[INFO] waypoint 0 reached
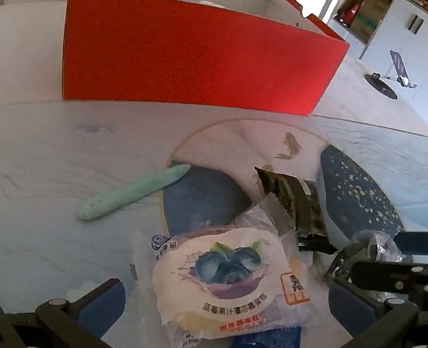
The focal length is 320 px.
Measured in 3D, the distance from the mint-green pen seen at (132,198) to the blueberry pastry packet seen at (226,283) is 4.1 inches.
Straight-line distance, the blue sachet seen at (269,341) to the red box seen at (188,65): 9.4 inches.
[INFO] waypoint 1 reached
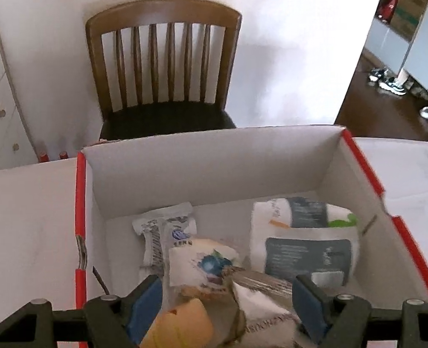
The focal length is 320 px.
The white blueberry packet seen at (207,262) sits 10.6 inches from the camera.
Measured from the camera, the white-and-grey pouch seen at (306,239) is 11.8 inches away.
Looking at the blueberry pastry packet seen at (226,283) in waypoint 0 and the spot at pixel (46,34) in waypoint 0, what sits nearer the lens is the blueberry pastry packet seen at (226,283) in waypoint 0.
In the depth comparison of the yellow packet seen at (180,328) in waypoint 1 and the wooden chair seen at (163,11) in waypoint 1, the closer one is the yellow packet.
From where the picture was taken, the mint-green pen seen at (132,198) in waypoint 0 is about 8.6 inches away.
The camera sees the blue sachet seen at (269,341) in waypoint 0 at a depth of 6.3 inches.
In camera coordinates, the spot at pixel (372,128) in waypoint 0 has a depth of 16.6 inches.
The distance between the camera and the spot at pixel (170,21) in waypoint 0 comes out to 9.6 inches.
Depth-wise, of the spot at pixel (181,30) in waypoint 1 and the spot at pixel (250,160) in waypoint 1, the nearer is the spot at pixel (250,160) in waypoint 1.
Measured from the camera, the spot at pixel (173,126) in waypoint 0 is 11.4 inches away.
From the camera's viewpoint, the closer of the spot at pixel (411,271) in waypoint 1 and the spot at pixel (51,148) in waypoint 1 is the spot at pixel (411,271) in waypoint 1.
